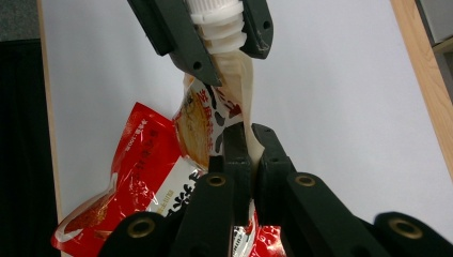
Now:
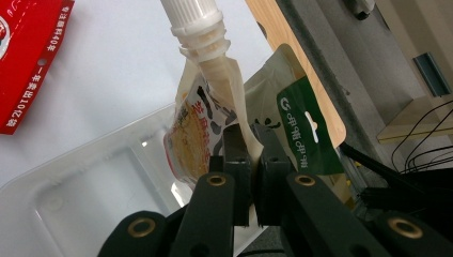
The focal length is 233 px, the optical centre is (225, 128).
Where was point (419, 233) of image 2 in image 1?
on the gripper
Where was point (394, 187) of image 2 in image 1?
out of view
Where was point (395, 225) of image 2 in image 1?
on the gripper
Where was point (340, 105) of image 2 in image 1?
out of view
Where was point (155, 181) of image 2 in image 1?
out of view
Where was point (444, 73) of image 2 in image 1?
out of view
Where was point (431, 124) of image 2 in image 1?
out of view
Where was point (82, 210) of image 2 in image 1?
out of view
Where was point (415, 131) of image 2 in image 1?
out of view
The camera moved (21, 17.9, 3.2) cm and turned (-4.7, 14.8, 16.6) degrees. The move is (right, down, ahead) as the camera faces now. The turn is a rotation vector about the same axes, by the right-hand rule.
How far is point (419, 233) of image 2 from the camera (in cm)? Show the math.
Match in image 1: it moves with the camera, so can't triangulate
Depth ≈ 5.2 cm
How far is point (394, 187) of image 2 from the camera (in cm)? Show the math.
Match in image 1: out of view, so can't triangulate
Depth ≈ 107.3 cm
